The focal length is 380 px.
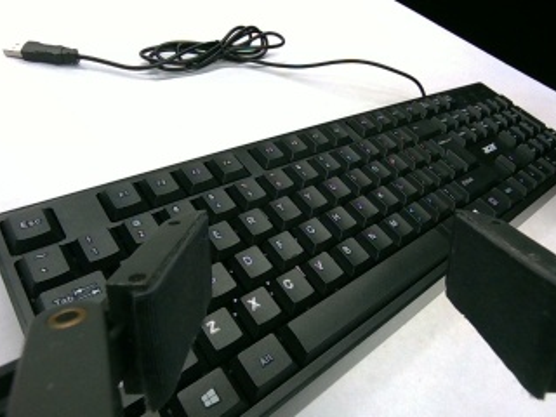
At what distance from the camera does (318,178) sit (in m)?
0.220

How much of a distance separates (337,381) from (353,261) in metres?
0.054

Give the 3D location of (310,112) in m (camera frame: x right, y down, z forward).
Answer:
(0.027, -0.079, 0.310)

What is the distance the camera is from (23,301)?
14.3cm

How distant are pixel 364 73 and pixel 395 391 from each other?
0.312 m

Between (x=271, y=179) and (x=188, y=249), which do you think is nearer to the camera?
(x=188, y=249)

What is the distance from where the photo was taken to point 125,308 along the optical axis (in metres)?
0.070

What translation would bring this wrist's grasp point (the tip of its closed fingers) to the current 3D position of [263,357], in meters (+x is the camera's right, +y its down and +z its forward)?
(-0.022, 0.049, 0.031)

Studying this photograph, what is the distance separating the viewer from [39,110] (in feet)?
0.798

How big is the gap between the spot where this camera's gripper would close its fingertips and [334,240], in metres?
0.082

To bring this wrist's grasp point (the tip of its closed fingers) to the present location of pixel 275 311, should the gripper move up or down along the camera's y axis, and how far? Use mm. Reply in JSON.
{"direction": "down", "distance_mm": 35}

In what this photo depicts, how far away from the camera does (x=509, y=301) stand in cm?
7.3

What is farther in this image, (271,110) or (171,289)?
(271,110)

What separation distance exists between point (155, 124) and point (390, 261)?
0.176 metres

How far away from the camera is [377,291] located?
176mm

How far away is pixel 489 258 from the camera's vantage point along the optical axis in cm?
7.9

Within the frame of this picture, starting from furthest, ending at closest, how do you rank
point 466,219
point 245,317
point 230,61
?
point 230,61
point 245,317
point 466,219

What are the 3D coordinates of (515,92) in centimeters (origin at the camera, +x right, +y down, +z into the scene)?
(28.9, -14.1, 44.0)

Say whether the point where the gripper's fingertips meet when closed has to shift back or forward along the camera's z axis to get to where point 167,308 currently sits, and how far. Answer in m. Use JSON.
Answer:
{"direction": "back", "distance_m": 0.036}

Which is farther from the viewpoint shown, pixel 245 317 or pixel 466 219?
pixel 245 317

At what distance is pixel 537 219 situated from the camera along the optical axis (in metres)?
0.273

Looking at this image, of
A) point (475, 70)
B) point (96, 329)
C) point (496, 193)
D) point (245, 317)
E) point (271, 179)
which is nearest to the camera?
point (96, 329)

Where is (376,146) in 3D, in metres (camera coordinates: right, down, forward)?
(0.068, -0.043, 0.257)

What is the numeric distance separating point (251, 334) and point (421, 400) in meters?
0.082

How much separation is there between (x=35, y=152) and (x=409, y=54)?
40.6 cm

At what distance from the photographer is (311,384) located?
0.158m

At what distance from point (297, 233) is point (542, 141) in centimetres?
27.1
